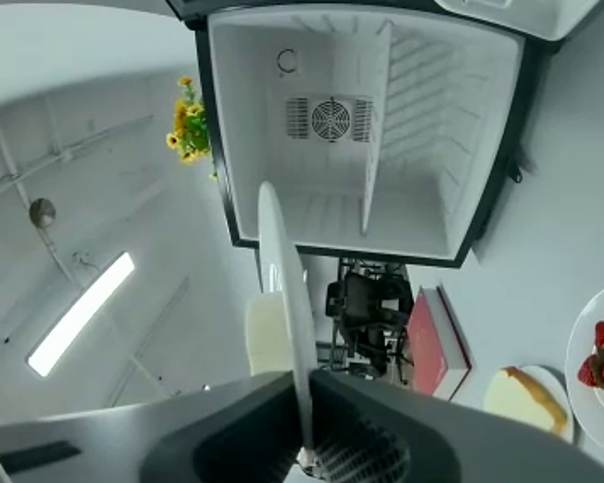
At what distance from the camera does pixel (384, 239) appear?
18.8 inches
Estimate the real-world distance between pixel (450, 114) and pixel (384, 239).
11.9 inches
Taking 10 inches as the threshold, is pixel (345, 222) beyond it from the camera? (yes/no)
yes
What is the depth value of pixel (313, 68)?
18.6 inches
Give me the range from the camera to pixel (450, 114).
18.0 inches
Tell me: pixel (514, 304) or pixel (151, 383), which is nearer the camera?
pixel (514, 304)
